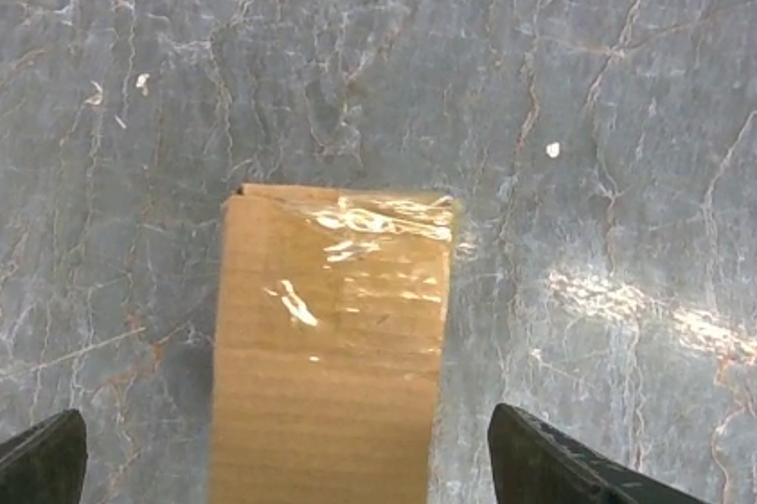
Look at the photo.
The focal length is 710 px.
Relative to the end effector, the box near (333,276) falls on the right.
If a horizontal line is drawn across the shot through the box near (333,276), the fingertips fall below it.
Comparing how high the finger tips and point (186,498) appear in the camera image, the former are higher.
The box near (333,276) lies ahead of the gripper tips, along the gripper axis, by 3 cm.
